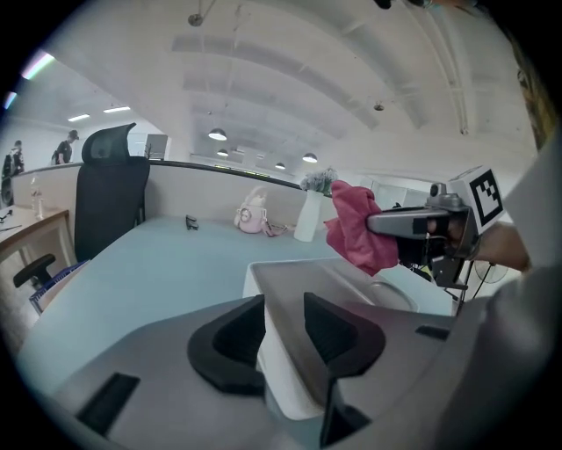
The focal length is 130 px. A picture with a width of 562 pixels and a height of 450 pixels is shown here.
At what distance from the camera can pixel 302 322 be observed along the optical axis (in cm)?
12.2

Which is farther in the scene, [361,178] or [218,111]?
[361,178]

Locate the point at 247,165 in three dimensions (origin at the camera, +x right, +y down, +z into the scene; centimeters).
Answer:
(-151.8, -263.7, 541.6)

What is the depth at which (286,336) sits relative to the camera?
102 millimetres

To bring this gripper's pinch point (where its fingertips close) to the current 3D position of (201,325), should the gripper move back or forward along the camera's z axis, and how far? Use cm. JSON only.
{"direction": "back", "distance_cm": 5.9}

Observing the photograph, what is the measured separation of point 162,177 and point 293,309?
0.71 metres

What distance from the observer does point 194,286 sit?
221 millimetres

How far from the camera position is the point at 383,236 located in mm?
154

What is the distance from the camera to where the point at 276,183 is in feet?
2.21

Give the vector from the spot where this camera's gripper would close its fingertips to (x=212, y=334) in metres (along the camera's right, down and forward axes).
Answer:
(-0.040, -0.003, -0.063)

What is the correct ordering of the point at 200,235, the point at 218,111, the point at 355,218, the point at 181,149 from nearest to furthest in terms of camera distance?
1. the point at 355,218
2. the point at 200,235
3. the point at 218,111
4. the point at 181,149

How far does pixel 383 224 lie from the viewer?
5.66 inches

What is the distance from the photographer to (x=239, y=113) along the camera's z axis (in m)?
3.41

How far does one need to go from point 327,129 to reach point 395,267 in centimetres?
464.5

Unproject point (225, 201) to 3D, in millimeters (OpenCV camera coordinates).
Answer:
(-272, -115, 603)

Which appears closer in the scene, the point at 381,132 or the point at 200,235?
the point at 200,235

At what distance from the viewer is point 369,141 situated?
122.09 inches

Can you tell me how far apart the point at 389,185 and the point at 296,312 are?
5.82m

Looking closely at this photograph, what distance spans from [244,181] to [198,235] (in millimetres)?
332

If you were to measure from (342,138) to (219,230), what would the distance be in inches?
202.31

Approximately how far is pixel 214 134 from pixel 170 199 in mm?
3705

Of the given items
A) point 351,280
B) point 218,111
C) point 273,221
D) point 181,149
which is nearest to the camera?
point 351,280

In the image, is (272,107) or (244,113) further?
(244,113)

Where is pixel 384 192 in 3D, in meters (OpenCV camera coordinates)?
(3.901, -1.249, 4.230)

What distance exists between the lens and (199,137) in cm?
424.6

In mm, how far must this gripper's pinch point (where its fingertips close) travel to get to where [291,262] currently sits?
130

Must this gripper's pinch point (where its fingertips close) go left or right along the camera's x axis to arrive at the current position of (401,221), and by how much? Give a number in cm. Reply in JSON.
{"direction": "right", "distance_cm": 13.6}
